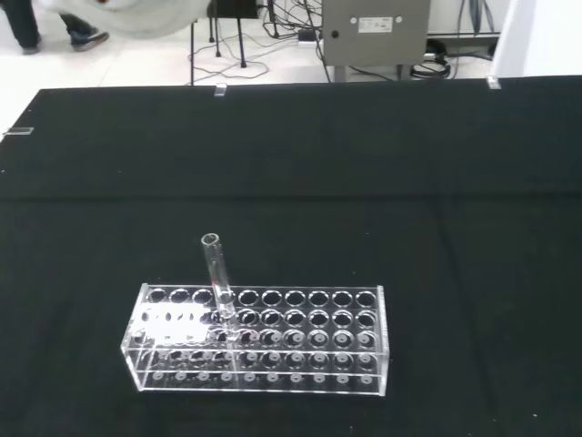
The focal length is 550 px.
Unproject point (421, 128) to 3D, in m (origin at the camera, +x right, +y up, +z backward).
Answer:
(0.209, 0.149, -0.914)

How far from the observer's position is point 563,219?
2.421 feet

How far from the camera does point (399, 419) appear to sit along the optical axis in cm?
53.5

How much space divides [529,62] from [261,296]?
152.8 cm

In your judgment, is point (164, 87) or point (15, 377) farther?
point (164, 87)

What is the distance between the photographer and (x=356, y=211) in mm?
764

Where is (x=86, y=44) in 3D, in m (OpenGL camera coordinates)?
(-1.069, 0.905, -2.894)

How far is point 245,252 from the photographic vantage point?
0.710m

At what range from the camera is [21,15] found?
9.136 feet

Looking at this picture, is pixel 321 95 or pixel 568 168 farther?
pixel 321 95

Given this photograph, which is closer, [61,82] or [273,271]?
[273,271]

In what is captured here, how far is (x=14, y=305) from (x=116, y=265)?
122mm

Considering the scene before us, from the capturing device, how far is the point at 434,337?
1.982 ft

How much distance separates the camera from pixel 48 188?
2.708 feet

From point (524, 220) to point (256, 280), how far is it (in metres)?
0.362

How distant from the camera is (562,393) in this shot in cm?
55.0

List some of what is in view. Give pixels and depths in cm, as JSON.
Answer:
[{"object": "test tube", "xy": [219, 277], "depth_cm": 53.1}]

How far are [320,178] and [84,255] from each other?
1.125 feet
